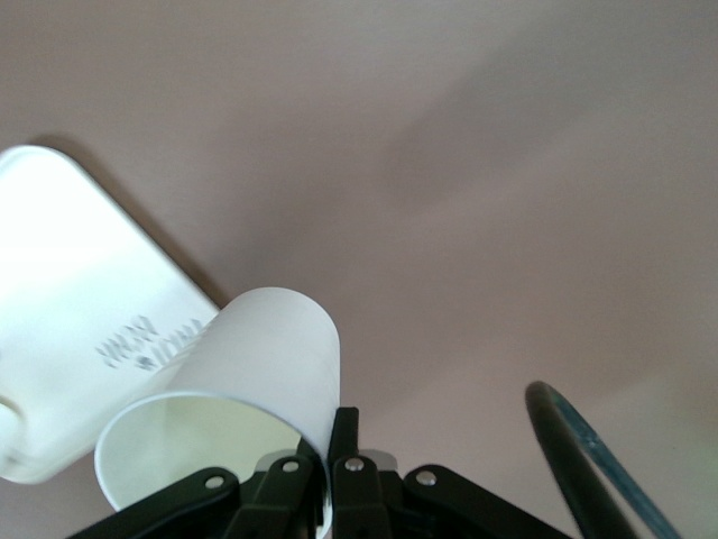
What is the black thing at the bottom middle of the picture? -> A robot-style gripper
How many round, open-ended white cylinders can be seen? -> There is one round, open-ended white cylinder.
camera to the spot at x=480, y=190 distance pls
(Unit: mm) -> That's 328 millimetres.
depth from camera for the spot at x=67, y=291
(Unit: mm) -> I'd say 356 millimetres.
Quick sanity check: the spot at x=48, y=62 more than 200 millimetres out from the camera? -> Yes
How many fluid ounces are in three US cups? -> Three US cups hold 24 US fluid ounces.
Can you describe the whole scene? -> A black gripper reaches in from the bottom edge, with one of its fingers at the rim of a white paper-like cup or tube. A white object with rounded corners and grey markings lies to the left, and a dark curved rim shows at the lower right. The rest is a plain pinkish-beige surface with soft shadows.
